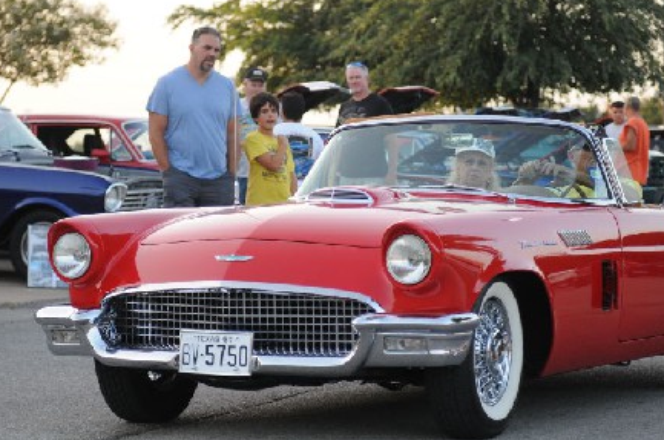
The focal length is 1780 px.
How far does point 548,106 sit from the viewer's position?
42.9 meters

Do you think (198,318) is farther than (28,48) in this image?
No

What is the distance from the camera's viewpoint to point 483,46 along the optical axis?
42.5m

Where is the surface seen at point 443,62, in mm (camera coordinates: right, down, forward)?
(2673, -3771, 42473)

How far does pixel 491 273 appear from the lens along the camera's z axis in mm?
6635

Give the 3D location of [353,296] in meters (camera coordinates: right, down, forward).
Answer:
(0.08, 0.28, 6.45)

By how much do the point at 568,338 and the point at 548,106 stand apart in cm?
3617

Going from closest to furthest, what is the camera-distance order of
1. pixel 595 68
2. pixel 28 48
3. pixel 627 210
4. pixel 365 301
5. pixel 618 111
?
pixel 365 301, pixel 627 210, pixel 618 111, pixel 595 68, pixel 28 48

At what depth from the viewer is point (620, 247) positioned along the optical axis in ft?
25.0

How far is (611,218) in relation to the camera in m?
7.75

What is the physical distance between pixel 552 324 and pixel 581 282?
306mm

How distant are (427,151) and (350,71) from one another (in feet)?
20.0

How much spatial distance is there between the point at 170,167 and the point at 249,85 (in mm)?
2542

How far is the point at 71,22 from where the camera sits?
188 feet

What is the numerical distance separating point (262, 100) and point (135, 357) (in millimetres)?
4573

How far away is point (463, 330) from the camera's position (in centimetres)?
640

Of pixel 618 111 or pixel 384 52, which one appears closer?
pixel 618 111

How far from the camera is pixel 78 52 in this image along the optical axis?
5779 cm

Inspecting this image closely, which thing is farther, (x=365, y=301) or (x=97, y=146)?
(x=97, y=146)

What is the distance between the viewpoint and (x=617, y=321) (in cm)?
751

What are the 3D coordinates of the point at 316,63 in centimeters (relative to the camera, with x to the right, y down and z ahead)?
(-47, -478, 5437)

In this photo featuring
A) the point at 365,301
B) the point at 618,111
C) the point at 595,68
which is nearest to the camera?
the point at 365,301

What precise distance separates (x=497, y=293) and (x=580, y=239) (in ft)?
2.26
